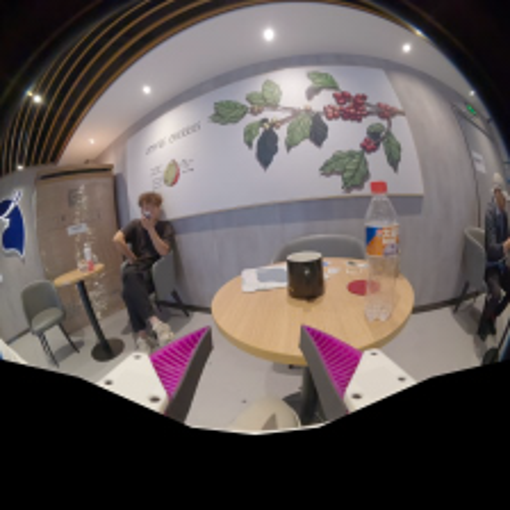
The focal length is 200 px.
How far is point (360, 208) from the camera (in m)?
1.297
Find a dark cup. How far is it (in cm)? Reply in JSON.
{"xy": [303, 276], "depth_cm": 44.1}
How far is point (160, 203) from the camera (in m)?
1.784
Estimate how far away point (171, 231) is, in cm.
182.4
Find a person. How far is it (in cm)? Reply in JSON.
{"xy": [146, 251], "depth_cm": 171.6}
